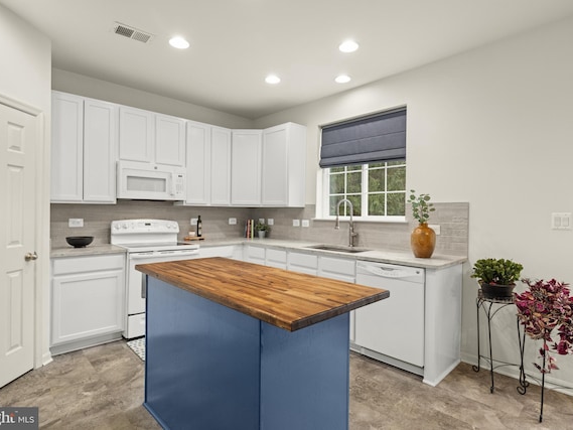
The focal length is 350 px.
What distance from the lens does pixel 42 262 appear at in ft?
9.33

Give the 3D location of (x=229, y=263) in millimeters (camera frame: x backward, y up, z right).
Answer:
(-2369, -330, -392)

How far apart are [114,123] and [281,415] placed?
329 cm

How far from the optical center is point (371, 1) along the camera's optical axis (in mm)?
2363

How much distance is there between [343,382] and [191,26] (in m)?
2.72

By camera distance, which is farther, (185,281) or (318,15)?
(318,15)

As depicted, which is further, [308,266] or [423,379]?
[308,266]

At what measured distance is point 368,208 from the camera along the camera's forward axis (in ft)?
13.0

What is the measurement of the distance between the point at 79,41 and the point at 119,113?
77cm

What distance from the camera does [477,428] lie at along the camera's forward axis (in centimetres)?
204

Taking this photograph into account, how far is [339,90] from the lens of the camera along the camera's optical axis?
3.94 m

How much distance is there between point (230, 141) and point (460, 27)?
290cm

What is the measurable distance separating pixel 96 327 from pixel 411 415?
9.02 feet

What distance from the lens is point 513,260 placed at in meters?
2.74

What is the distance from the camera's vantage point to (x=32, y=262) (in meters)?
2.75

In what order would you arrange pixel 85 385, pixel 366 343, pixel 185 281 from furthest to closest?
pixel 366 343, pixel 85 385, pixel 185 281

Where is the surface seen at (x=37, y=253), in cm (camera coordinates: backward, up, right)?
(-278, -30, -198)

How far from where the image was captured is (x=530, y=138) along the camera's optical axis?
8.72 feet

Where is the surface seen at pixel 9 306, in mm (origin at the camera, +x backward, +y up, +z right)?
(-2545, -667, -2016)

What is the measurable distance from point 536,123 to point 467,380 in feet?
6.71

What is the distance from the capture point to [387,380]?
2652 millimetres

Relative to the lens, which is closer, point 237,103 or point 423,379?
point 423,379

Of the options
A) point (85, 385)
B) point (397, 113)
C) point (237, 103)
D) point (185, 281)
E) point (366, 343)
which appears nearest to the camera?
point (185, 281)
